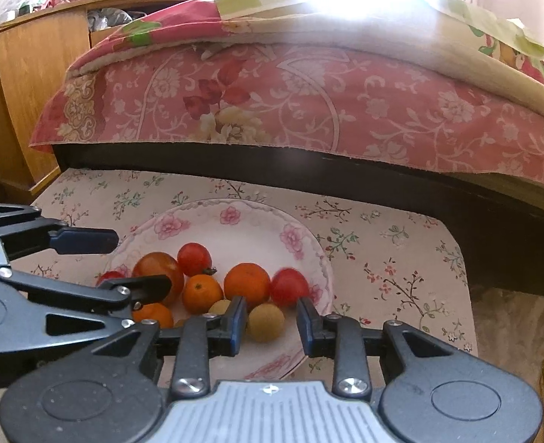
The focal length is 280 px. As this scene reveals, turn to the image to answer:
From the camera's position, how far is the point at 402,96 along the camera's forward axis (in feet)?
0.784

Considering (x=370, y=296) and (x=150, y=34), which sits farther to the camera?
(x=150, y=34)

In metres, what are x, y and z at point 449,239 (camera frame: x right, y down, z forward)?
(0.196, 0.017, 0.262)

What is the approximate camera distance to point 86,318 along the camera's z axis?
0.287ft

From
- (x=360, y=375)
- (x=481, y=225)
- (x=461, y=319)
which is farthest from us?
(x=481, y=225)

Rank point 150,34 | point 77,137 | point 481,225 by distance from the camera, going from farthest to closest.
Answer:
point 77,137 → point 481,225 → point 150,34

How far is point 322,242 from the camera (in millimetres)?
262

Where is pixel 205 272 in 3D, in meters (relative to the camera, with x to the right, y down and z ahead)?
(-0.054, 0.041, 0.219)

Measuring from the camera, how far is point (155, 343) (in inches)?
3.04

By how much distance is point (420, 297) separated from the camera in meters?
0.214

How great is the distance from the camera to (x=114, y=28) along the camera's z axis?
68.5 centimetres

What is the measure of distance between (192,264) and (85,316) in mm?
127

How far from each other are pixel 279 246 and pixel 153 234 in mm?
117

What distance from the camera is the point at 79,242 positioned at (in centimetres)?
15.6

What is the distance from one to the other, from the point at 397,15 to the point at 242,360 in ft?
1.157

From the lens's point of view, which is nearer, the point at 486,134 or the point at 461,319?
the point at 461,319

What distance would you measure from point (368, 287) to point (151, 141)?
30.2 centimetres

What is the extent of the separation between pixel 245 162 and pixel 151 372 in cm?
27.6

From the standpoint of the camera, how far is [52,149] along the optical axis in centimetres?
37.8

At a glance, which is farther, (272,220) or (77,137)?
(77,137)

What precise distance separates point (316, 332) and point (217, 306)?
10.3cm

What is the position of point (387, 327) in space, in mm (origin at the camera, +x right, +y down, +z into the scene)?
(39, 35, 83)

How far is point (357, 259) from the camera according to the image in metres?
0.248
